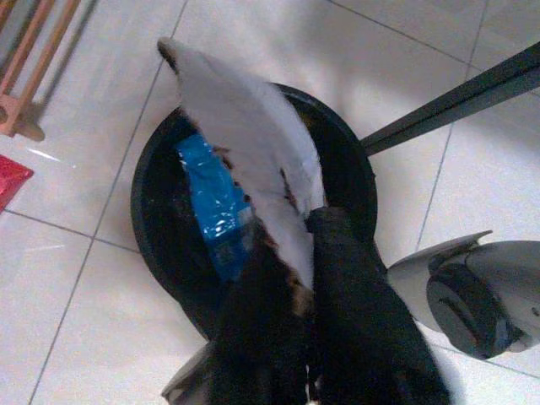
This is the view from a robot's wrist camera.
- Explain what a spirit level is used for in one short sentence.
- A spirit level is used to check whether a surface is perfectly horizontal or vertical.
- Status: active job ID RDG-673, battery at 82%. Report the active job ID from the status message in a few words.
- Job ID RDG-673
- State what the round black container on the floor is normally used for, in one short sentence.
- It is normally used for collecting rubbish.
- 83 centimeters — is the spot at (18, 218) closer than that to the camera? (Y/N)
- Y
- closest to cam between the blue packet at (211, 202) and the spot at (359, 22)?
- The blue packet at (211, 202) is nearer.
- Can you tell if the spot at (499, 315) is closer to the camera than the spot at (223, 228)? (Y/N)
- Y
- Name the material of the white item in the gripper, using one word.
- Paper
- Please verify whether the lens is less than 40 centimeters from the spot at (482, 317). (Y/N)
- Y
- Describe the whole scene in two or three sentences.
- The camera looks down at a round black bin on a pale tiled floor, with a shiny blue packet inside it. Dark gripper jaws hold a white, paper-like piece with brown marks over the bin. A dark bar is at the upper right, and part of a brown wooden object and something red are at the left edge.
